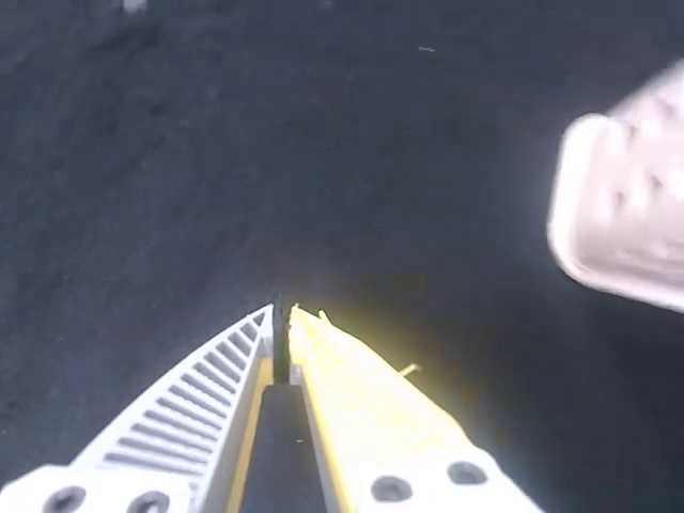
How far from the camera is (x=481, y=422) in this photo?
0.18 metres

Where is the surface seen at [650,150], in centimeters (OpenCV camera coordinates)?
(10.2, -3.2, 15.5)

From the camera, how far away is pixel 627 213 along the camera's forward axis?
6.13 inches

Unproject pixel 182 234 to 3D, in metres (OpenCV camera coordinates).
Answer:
(-0.053, -0.006, 0.174)

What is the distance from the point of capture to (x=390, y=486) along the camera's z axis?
7.6 centimetres

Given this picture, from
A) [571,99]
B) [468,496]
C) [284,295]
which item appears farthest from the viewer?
[571,99]

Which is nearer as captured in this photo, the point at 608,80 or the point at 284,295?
the point at 284,295

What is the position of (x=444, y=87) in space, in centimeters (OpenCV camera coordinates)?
(4.6, -6.6, 19.7)

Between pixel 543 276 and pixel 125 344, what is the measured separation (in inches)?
6.11

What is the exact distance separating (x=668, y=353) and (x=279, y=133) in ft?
0.57

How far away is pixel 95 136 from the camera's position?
175 millimetres

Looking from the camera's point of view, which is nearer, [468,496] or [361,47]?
[468,496]

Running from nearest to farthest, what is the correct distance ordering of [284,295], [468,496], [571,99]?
[468,496]
[284,295]
[571,99]

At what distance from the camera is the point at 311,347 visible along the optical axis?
11.8 cm

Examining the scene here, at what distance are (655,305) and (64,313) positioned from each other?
0.22 metres

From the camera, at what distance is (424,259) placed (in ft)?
0.60

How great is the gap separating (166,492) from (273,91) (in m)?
0.15

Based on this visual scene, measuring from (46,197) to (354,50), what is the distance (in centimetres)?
12.7

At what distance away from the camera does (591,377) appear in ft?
0.60

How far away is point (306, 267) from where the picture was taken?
0.18 m

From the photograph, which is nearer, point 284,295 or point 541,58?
point 284,295

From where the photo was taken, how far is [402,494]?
7.4 centimetres

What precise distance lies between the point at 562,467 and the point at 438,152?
0.13 m
